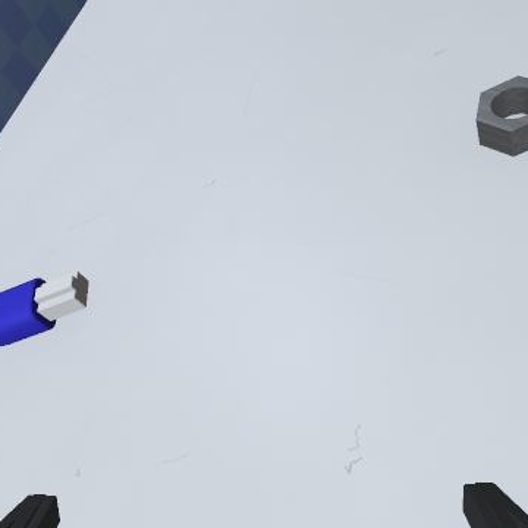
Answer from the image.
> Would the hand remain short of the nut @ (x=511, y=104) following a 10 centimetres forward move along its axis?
No
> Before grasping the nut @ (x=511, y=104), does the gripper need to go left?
No
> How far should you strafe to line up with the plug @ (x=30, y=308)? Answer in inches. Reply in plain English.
Seen from the wrist camera, the plug @ (x=30, y=308) is offset from the fingertips by 3.0 inches to the left.
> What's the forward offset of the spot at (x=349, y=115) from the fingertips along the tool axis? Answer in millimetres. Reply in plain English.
Ignoring sideways offset, the spot at (x=349, y=115) is ahead of the fingertips along the approach axis by 109 millimetres.
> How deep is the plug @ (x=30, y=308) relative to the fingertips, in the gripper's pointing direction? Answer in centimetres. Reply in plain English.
The forward offset of the plug @ (x=30, y=308) from the gripper's fingertips along the tool axis is 8.0 centimetres.
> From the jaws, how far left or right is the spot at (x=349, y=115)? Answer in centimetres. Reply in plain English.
The arm's lateral step to align the jaws with the spot at (x=349, y=115) is 2.9 centimetres to the right.
